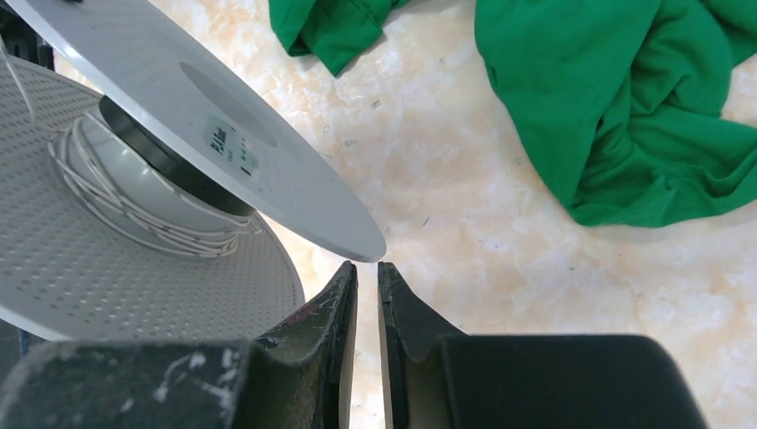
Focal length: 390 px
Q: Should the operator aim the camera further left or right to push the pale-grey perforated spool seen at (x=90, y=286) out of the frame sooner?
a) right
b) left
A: a
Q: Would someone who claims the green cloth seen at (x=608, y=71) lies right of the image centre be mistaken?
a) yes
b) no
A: b
